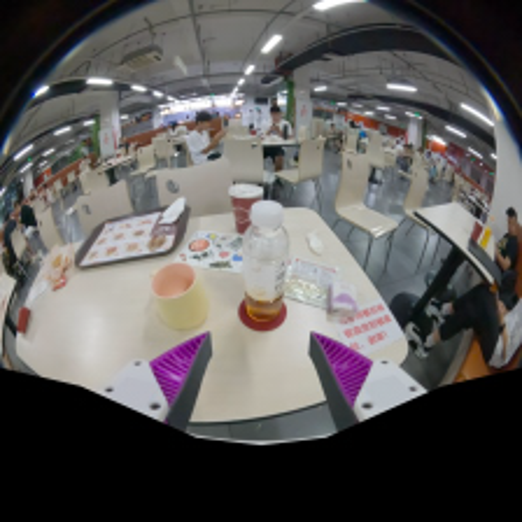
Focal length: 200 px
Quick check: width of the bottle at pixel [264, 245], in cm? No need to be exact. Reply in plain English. Measured across, the bottle at pixel [264, 245] comes to 5 cm.
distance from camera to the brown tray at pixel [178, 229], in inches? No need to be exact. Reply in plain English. The range from the camera to the brown tray at pixel [178, 229] is 22 in.
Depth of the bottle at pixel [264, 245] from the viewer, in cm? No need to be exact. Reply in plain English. The bottle at pixel [264, 245] appears at a camera distance of 26 cm.
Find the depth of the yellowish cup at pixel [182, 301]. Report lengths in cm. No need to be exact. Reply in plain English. Relative to the camera, the yellowish cup at pixel [182, 301] sits at a depth of 29 cm.
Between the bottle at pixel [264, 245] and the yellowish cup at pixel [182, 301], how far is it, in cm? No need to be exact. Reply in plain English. The direct distance between the yellowish cup at pixel [182, 301] and the bottle at pixel [264, 245] works out to 15 cm.
